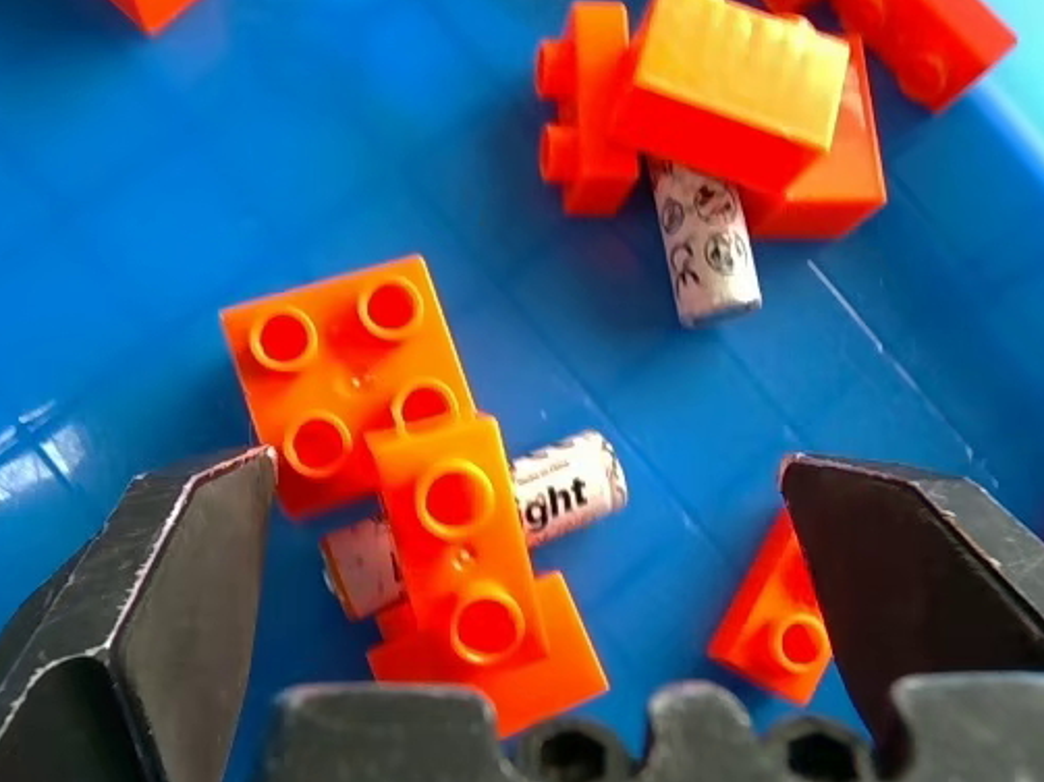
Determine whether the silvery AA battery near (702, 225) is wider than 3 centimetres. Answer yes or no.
no
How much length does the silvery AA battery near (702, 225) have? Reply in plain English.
The estimate for the length of the silvery AA battery near (702, 225) is 2.6 centimetres.
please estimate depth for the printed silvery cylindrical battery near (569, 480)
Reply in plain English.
The printed silvery cylindrical battery near (569, 480) sits 13.3 centimetres from the camera.
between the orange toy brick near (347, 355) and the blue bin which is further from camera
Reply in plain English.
Between the orange toy brick near (347, 355) and the blue bin, the more distant from the lens is the blue bin.
